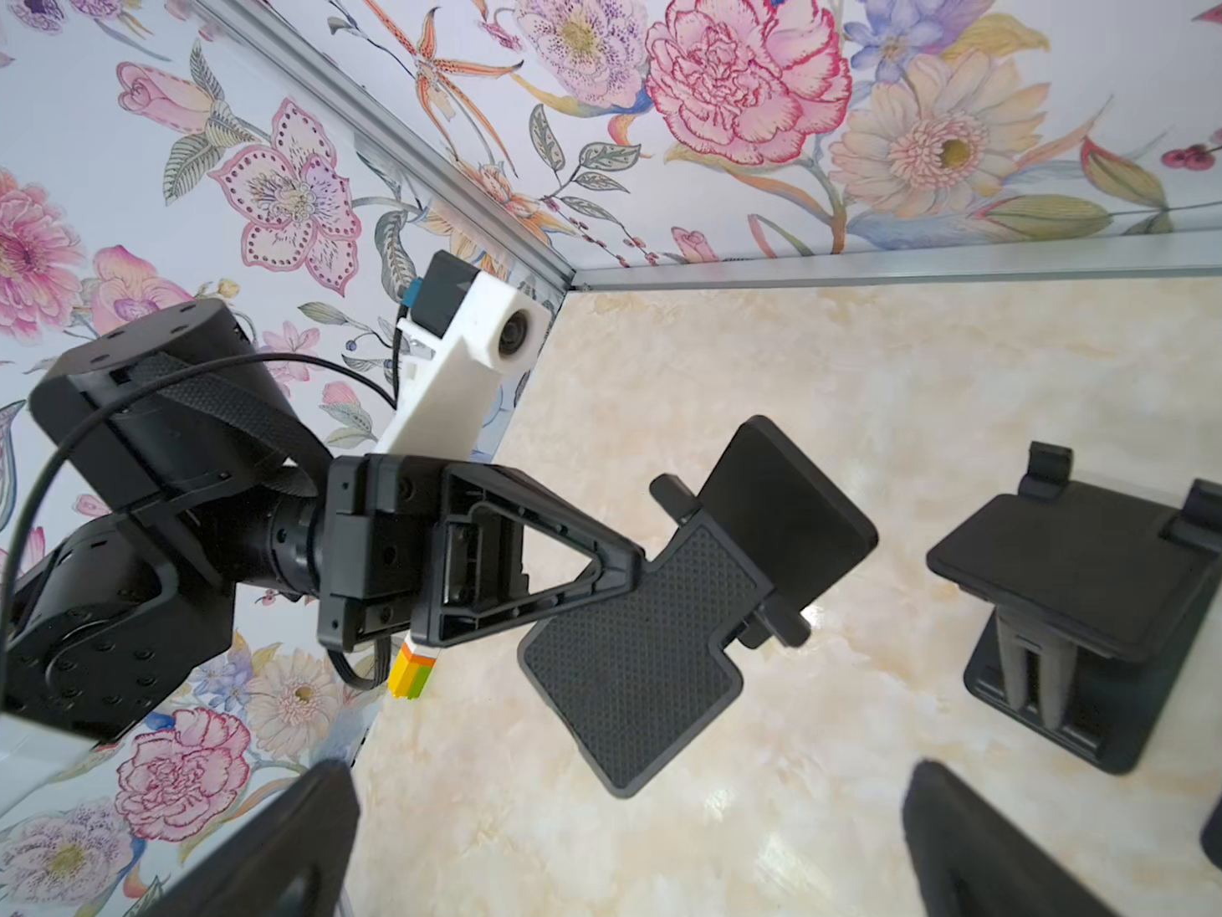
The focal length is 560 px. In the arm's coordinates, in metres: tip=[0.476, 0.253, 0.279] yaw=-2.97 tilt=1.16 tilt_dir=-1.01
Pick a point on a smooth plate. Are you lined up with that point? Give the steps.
Smooth plate: pixel (787, 513)
Going straight down, the gripper lands at: (1003, 838)
Offset right in the picture ≈ -0.014 m
Offset up in the picture ≈ 0.104 m
Picture right, in the arm's axes = (cos(yaw), sin(yaw)) = (cos(-2.97), sin(-2.97)) = (-0.985, -0.171)
Picture up, in the arm's axes = (-sin(yaw), cos(yaw)) = (0.171, -0.985)
Move = offset right × picture right + offset up × picture up = -0.014 × (-0.985, -0.171) + 0.104 × (0.171, -0.985) = (0.032, -0.100) m
Target = tip + move = (0.476, 0.253) + (0.032, -0.100) = (0.508, 0.153) m
Length of the move = √(0.032² + (-0.100)²) = 0.105 m
Lined up (within 0.02 m)? 0.105 ≥ 0.02, so no
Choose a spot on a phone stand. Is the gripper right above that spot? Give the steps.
Phone stand: pixel (716, 599)
Going straight down, the gripper lands at: (1003, 838)
Offset right in the picture ≈ -0.026 m
Offset up in the picture ≈ 0.061 m
Picture right, in the arm's axes = (cos(yaw), sin(yaw)) = (cos(-2.97), sin(-2.97)) = (-0.985, -0.171)
Picture up, in the arm's axes = (-sin(yaw), cos(yaw)) = (0.171, -0.985)
Move = offset right × picture right + offset up × picture up = -0.026 × (-0.985, -0.171) + 0.061 × (0.171, -0.985) = (0.036, -0.056) m
Target = tip + move = (0.476, 0.253) + (0.036, -0.056) = (0.512, 0.197) m
Length of the move = √(0.036² + (-0.056)²) = 0.067 m
Lined up (within 0.02 m)? 0.067 ≥ 0.02, so no
